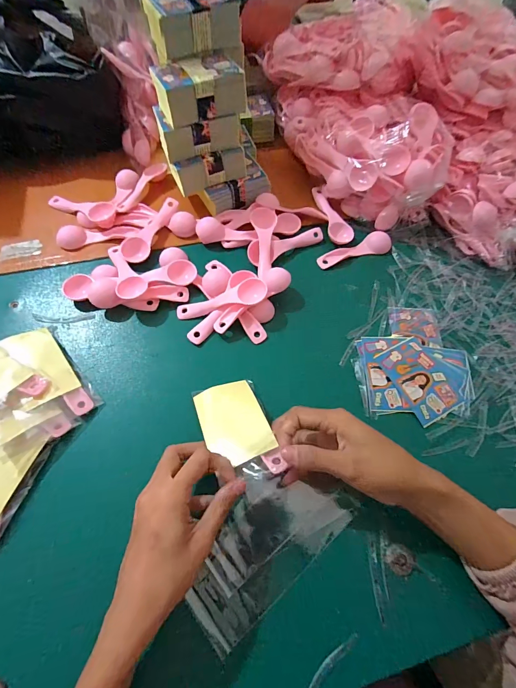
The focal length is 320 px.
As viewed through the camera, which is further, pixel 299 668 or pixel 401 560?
pixel 401 560

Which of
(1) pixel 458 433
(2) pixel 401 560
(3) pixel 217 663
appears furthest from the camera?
(1) pixel 458 433

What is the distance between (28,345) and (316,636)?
44.4cm

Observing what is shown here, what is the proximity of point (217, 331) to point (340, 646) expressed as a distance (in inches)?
12.16

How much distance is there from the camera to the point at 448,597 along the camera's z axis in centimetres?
27.4

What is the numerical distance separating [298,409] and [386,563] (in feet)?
0.520

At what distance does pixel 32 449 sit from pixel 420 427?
0.393 meters

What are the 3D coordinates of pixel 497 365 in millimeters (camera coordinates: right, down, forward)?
(285, 25, 384)

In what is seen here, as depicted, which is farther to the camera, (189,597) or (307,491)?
(307,491)

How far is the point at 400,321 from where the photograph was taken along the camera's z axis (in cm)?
41.2

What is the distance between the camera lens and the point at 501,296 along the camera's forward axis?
42.9 centimetres

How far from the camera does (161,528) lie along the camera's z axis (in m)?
0.225

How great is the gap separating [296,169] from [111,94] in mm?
313

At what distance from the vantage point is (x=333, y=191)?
46.3cm

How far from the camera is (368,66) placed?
1.405 feet

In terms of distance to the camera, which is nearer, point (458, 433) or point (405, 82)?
point (458, 433)

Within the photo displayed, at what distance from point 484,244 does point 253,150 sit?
0.352 meters

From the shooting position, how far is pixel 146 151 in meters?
0.487

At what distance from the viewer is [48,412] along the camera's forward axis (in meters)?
0.325

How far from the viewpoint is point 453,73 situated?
0.431 meters

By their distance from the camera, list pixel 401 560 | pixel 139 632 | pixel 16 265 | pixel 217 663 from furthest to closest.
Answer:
1. pixel 16 265
2. pixel 401 560
3. pixel 217 663
4. pixel 139 632

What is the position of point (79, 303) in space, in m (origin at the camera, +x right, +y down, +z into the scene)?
(-0.220, -0.049, 0.398)

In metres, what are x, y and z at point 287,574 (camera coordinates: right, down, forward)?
(0.026, 0.206, 0.288)
